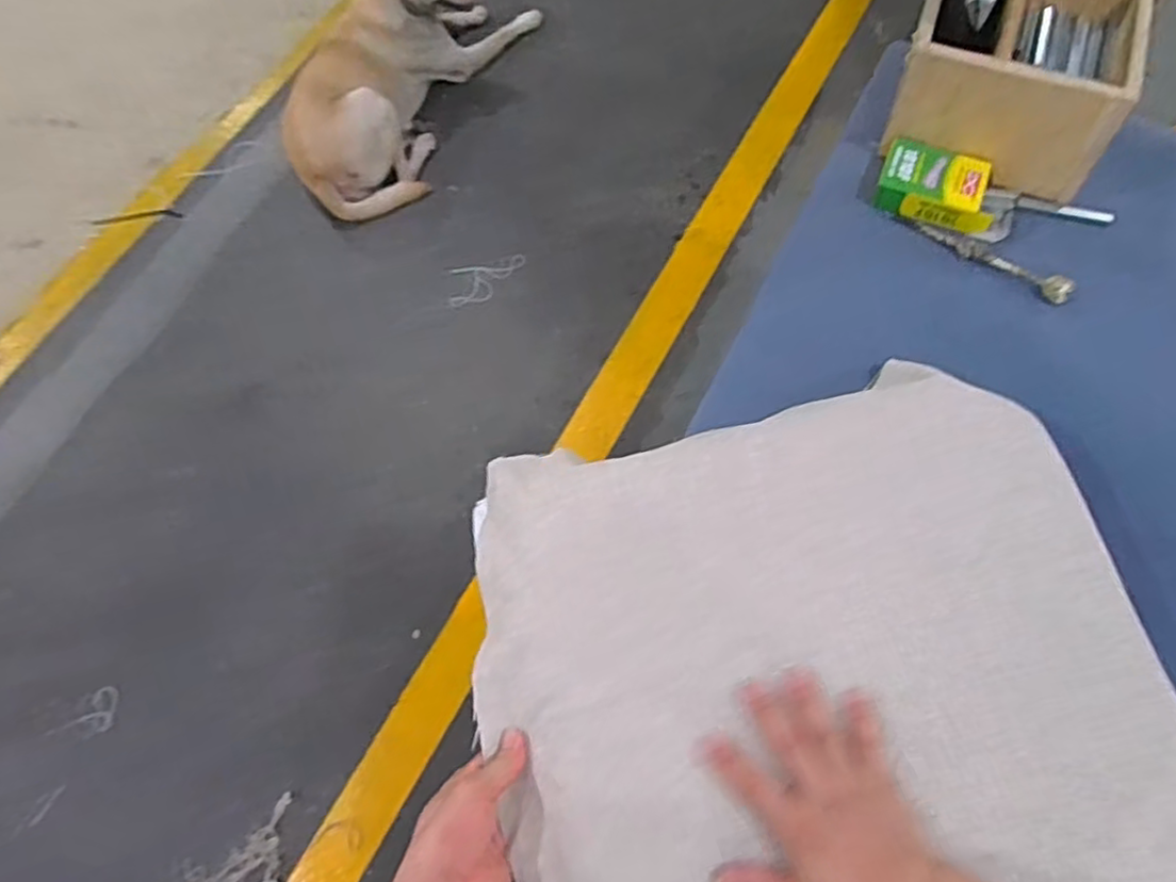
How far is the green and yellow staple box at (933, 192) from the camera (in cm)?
78.2
